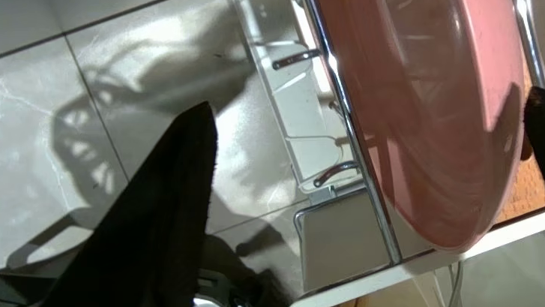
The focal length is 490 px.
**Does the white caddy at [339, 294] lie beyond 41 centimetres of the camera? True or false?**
False

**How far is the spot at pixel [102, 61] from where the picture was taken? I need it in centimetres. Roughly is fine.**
Depth: 81 centimetres.

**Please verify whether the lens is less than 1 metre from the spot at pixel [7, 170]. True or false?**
True

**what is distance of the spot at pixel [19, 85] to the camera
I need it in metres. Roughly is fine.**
Roughly 0.82 metres.

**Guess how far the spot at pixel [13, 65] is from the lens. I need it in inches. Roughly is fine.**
About 32 inches from the camera.

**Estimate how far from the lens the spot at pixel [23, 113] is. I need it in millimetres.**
Somewhere near 833 millimetres.

